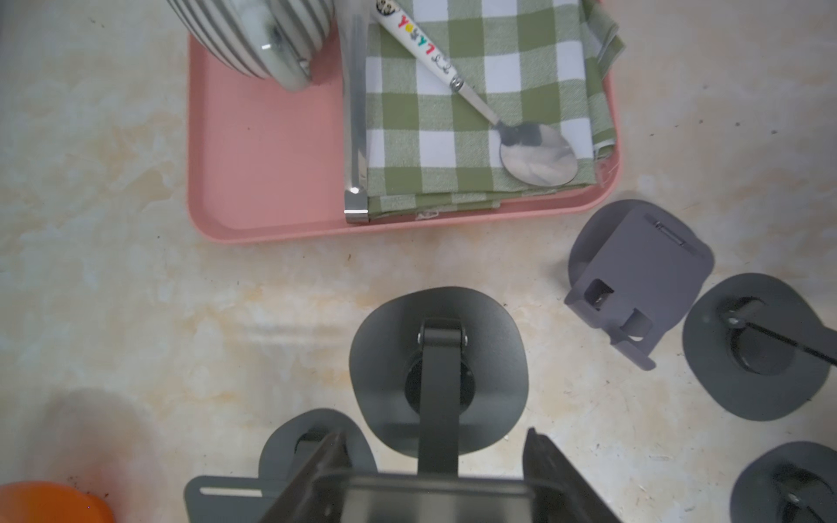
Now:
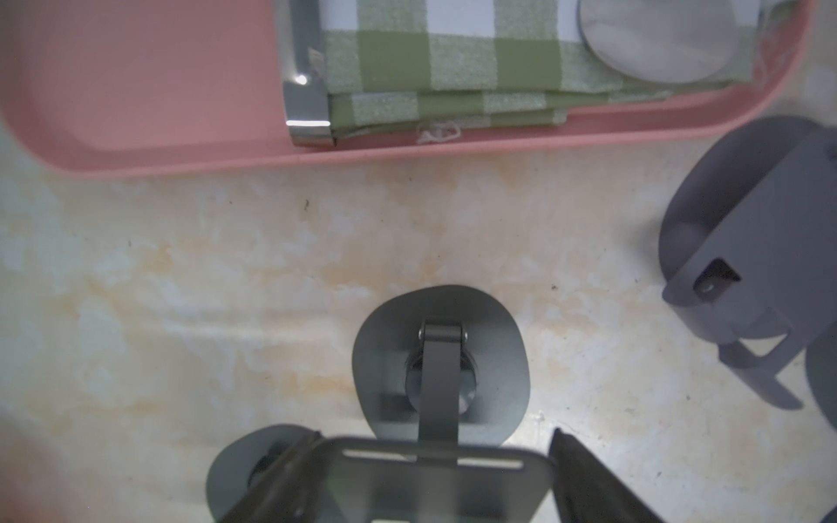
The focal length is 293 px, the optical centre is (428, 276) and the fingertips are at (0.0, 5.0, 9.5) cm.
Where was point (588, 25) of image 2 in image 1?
[505, 159]
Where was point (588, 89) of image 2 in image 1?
[509, 189]
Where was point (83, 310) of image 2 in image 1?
[199, 327]
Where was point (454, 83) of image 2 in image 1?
[434, 189]
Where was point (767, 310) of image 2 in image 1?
[635, 310]
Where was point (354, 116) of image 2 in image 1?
[381, 207]
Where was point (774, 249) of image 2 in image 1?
[628, 272]
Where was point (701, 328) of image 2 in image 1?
[594, 324]
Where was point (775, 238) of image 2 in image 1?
[627, 265]
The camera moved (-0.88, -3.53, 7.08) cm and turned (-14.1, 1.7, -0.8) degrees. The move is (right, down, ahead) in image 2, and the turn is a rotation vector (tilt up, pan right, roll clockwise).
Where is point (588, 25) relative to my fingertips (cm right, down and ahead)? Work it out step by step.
In image 1: (505, 159)
Lens distortion: small
With the camera's turn undone = (505, 159) rotated by (14.1, -1.7, 0.8) degrees = (509, 67)
Disparity in x = 509 - 588 = -79 px
Pixels from centre = 509 - 428 = 81 px
Depth = (focal length × move right - pixels from centre × move ahead) / disparity = (293 × (-0.88) - 81 × 7.08) / (-79) = (-257.84 - 573.48) / (-79) = -831.32 / (-79) = 10.5 cm
Right of the camera ≈ 5.7 cm
Down from the camera ≈ -8.5 cm
From the fingertips = (right, down, depth) - fingertips = (5.7, -8.5, 10.5) - (0.0, 5.0, 9.5) = (5.7, -13.5, 1.0) cm
Would the fingertips close on that exact spot? no
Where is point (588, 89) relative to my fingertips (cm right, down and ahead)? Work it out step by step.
In image 1: (509, 189)
Lens distortion: small
With the camera's turn undone = (509, 189) rotated by (14.1, -1.7, 0.8) degrees = (510, 105)
Disparity in x = 510 - 588 = -78 px
Pixels from centre = 510 - 428 = 82 px
Depth = (focal length × move right - pixels from centre × move ahead) / disparity = (293 × (-0.88) - 82 × 7.08) / (-78) = (-257.84 - 580.56) / (-78) = -838.4 / (-78) = 10.7 cm
Right of the camera ≈ 5.8 cm
Down from the camera ≈ -6.4 cm
From the fingertips = (right, down, depth) - fingertips = (5.8, -6.4, 10.7) - (0.0, 5.0, 9.5) = (5.8, -11.4, 1.2) cm
Would the fingertips close on that exact spot? no
